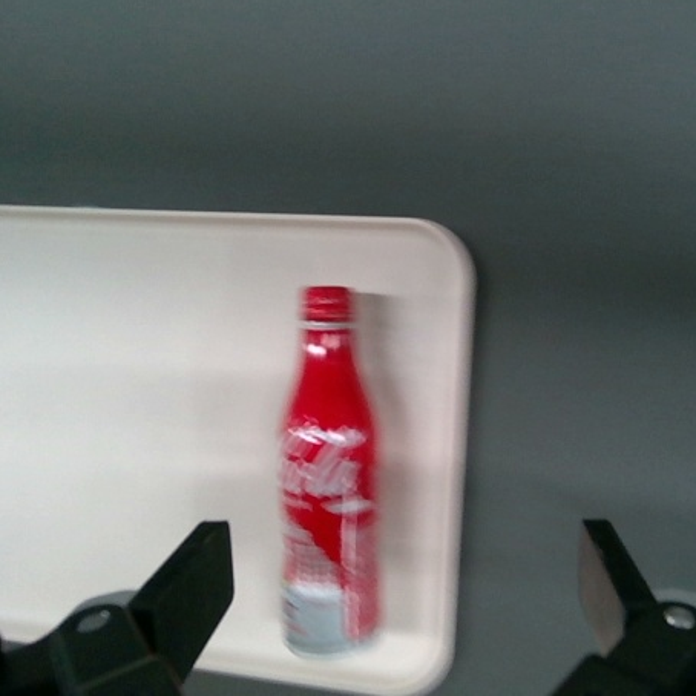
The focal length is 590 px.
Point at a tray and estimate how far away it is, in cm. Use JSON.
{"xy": [117, 344], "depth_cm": 37.3}
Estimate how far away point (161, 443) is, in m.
0.37
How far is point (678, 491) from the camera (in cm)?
33.1
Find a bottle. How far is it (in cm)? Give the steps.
Pixel: (328, 459)
Opposite edges: (327, 287), (331, 653)
Size in pixels = √((331 - 327)² + (653 - 287)²) = 366 px
Actual size ≈ 19.5 cm
Depth = focal length · actual size / size in pixels = 590 · 19.5 / 366 = 31.4 cm
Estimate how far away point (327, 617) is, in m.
0.31
